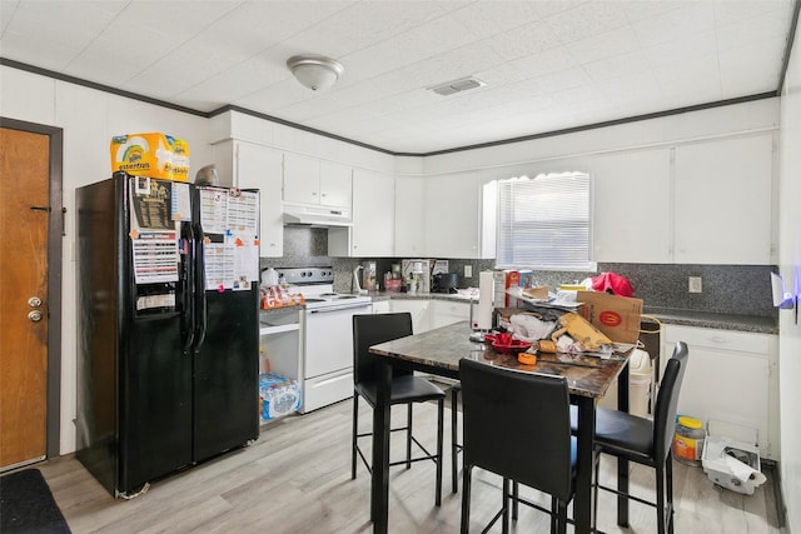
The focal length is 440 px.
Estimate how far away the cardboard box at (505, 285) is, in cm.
213.9
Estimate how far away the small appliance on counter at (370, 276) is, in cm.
477.5
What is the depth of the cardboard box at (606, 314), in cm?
196.3
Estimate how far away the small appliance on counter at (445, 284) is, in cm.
471.9
